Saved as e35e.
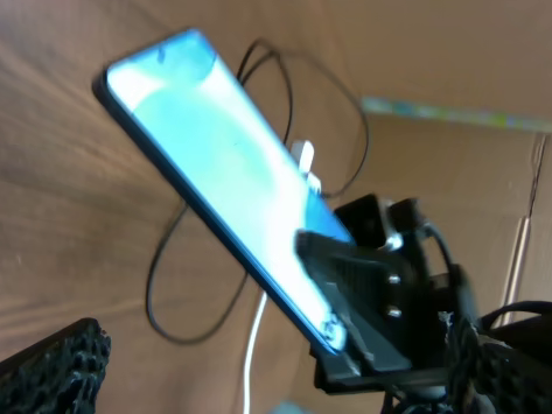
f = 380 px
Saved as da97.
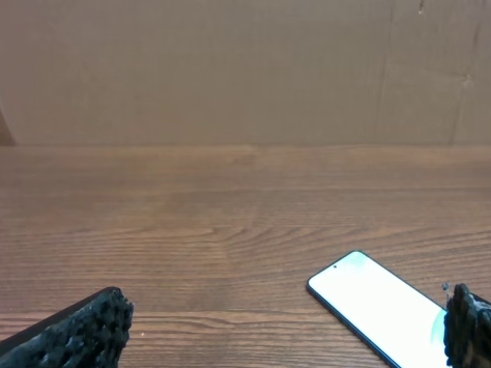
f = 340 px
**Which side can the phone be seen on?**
right

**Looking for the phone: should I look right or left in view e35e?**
left

